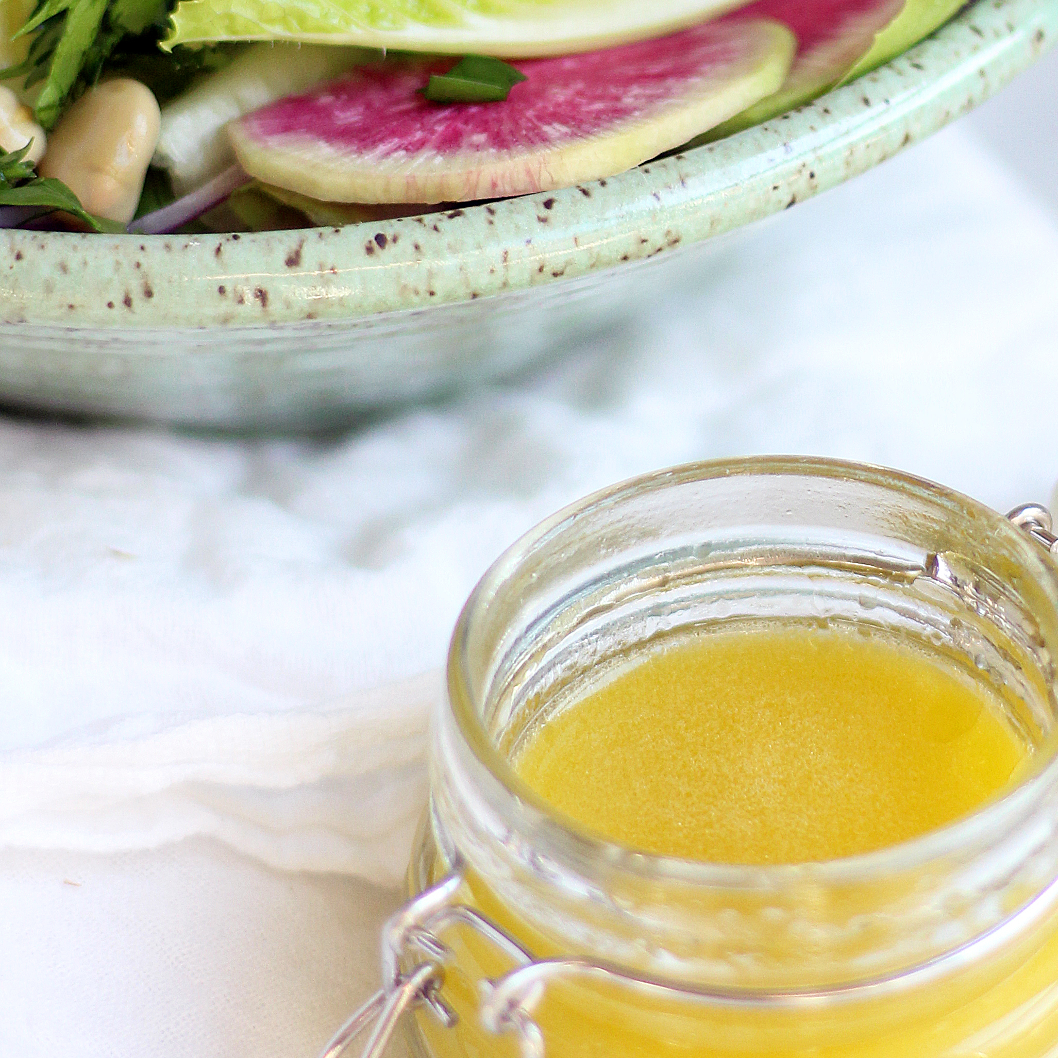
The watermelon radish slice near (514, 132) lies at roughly 391mm from the camera.
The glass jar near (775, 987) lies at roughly 311mm from the camera.
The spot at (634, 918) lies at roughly 312mm from the camera.
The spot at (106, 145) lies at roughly 385mm from the camera.
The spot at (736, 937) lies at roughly 310mm from the camera.
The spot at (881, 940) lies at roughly 312mm from the camera.
